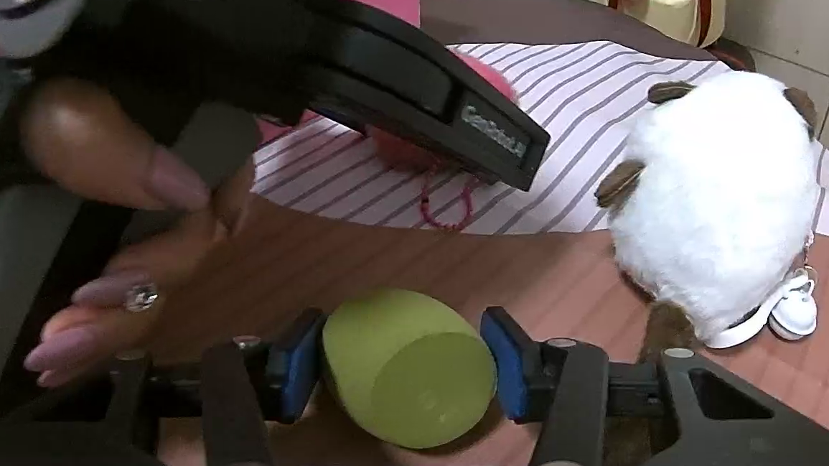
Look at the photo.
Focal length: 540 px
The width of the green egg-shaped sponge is 3.3 cm.
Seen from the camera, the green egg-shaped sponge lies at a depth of 10.6 cm.
